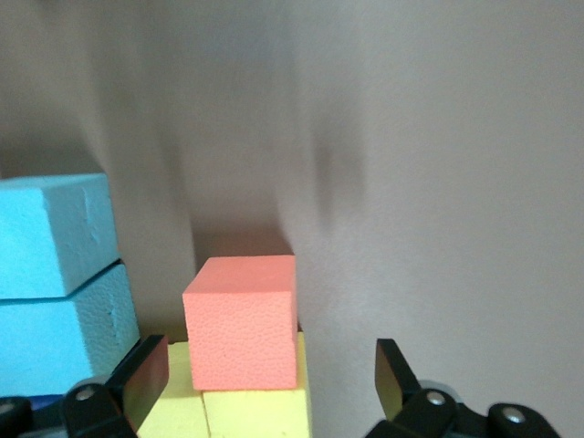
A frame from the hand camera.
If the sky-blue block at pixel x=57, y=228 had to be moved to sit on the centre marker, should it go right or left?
Right

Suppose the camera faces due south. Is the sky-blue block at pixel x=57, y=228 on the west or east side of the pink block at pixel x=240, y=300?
East

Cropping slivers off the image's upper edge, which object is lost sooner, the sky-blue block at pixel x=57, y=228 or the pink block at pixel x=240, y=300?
The sky-blue block

